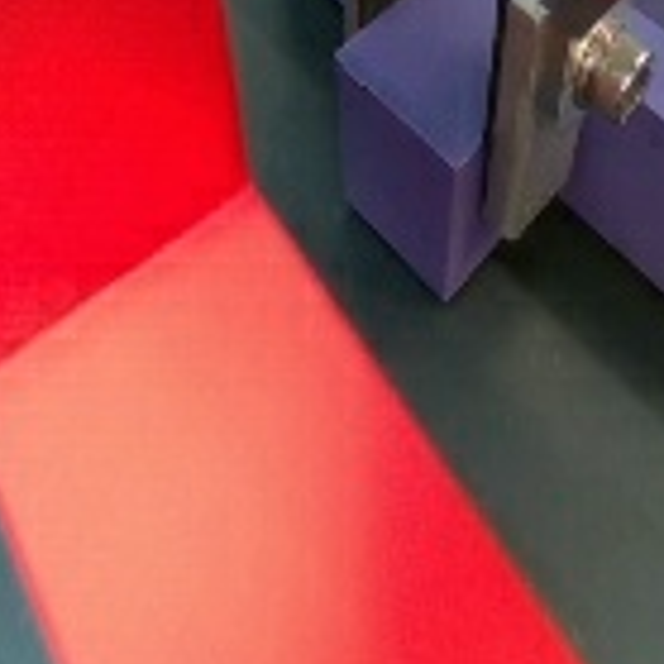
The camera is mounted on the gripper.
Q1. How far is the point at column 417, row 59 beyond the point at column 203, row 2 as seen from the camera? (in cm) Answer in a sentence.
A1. The offset in depth of the point at column 417, row 59 relative to the point at column 203, row 2 is 8.7 cm.

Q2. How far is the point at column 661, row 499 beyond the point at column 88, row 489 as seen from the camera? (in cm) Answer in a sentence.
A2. The offset in depth of the point at column 661, row 499 relative to the point at column 88, row 489 is 6.7 cm.

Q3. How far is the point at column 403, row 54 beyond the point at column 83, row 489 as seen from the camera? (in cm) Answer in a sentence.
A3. The offset in depth of the point at column 403, row 54 relative to the point at column 83, row 489 is 8.6 cm.

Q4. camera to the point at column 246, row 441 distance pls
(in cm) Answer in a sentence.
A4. The point at column 246, row 441 sits 6.5 cm from the camera.

